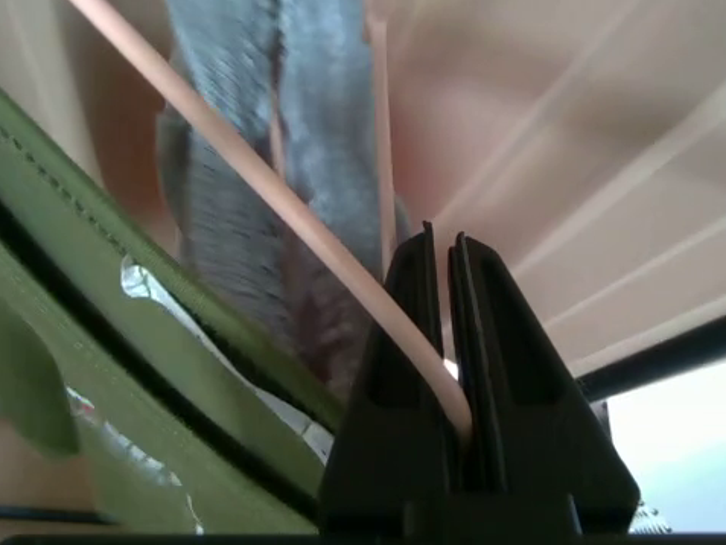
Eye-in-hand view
Operator: i need the depth for the spot at [547, 130]
1. 57.0 cm
2. 266.4 cm
3. 26.4 cm
4. 123.3 cm
Robot: 1
Operator: depth of the spot at [490, 110]
1. 30.0 cm
2. 101.7 cm
3. 55.2 cm
Robot: 3
Operator: Between the spot at [542, 105] and the spot at [449, 31], what's closest to the camera?
1. the spot at [449, 31]
2. the spot at [542, 105]
Robot: 1
Operator: Please verify whether the lens is less than 24 cm from the spot at [28, 57].
1. Yes
2. No
Robot: 2
